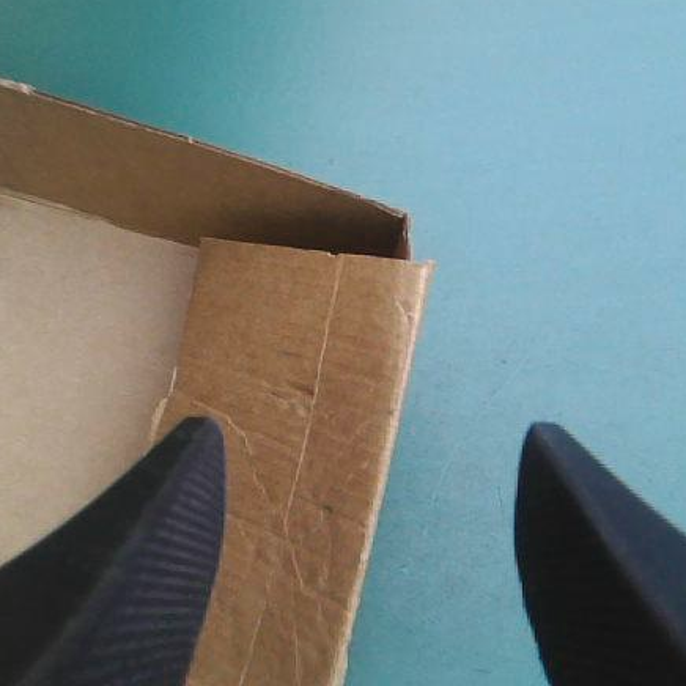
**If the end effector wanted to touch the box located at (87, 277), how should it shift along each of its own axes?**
4.3 inches to the left / 1.4 inches down / 7.1 inches forward

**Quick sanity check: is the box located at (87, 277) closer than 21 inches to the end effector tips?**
Yes

